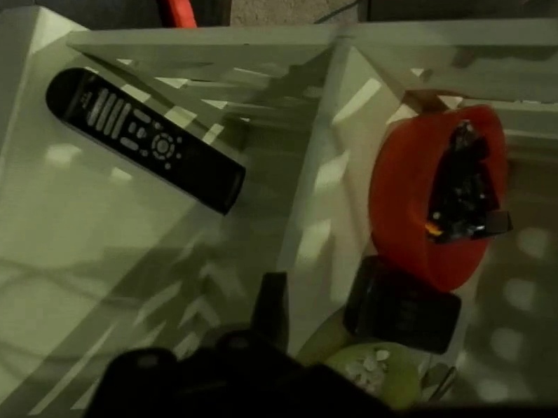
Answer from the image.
Ranking the spot at pixel (x=556, y=37) and the spot at pixel (x=63, y=249) by depth, the farther comes out as the spot at pixel (x=63, y=249).
The range from the camera to the spot at pixel (x=89, y=230) is 52.4 cm.
When the spot at pixel (x=112, y=136) and the spot at pixel (x=259, y=46) are compared by camera distance, the farther is the spot at pixel (x=112, y=136).
The camera is separated from the spot at pixel (x=48, y=394) by 52.5 cm.
